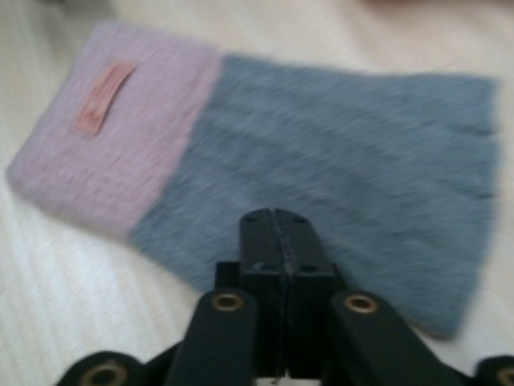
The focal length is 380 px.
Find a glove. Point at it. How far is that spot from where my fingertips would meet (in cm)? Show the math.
Where the fingertips would meet: at (263, 233), depth ≈ 11.2 cm
Glove: at (337, 140), depth ≈ 13.1 cm
Forward = object depth - fingertip depth = 13.1 - 11.2 = 1.9 cm
Right of the fingertips ≈ 2.7 cm
Down from the fingertips ≈ -3.1 cm
Straight-line distance = √(forward² + right² + down²) = √(1.9² + 2.7² + (-3.1)²) = 4.5 cm
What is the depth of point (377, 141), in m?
0.13
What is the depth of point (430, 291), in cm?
11.5
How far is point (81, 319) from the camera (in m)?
0.13
